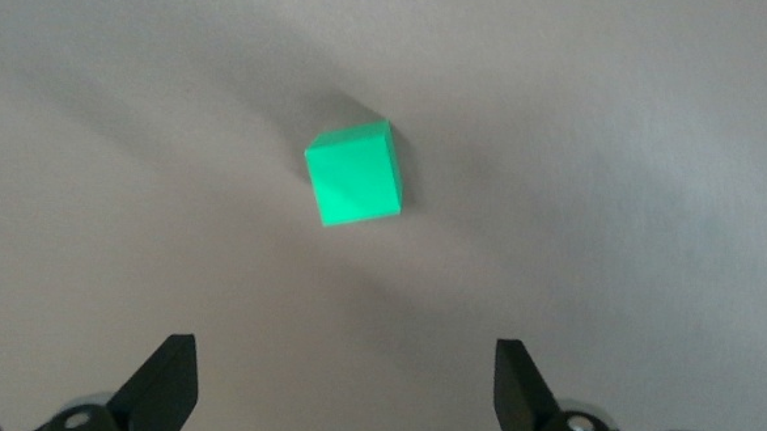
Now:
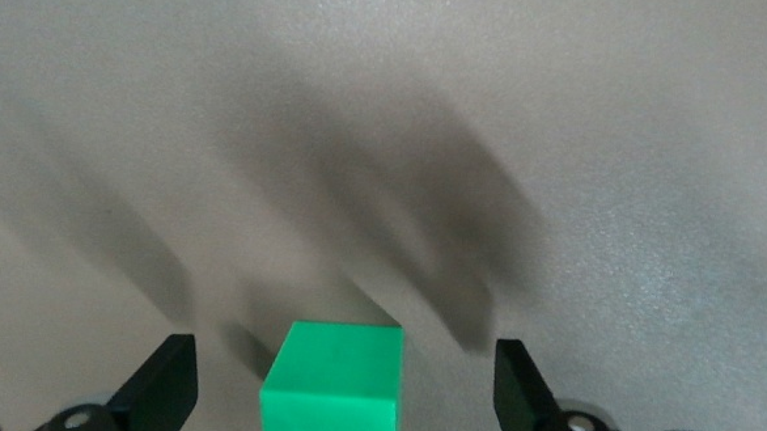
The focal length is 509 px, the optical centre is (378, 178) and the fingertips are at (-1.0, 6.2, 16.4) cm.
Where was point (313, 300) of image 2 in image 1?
[327, 120]
